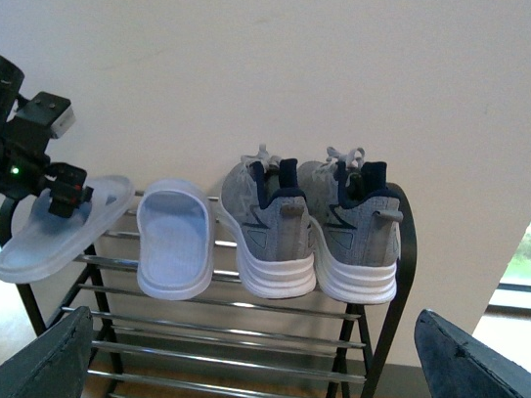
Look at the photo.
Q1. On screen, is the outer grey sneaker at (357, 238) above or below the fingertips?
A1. above

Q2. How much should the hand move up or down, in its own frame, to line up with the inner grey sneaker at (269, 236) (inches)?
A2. down by 5 in

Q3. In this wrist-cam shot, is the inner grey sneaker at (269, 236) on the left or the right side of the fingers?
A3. right

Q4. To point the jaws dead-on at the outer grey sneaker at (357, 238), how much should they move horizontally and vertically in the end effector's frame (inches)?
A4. right by 5 in, then down by 5 in

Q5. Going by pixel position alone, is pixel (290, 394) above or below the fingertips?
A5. below

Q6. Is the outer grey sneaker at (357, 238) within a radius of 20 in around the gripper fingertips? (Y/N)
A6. Y

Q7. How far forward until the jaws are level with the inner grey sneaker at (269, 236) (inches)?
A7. 10 in

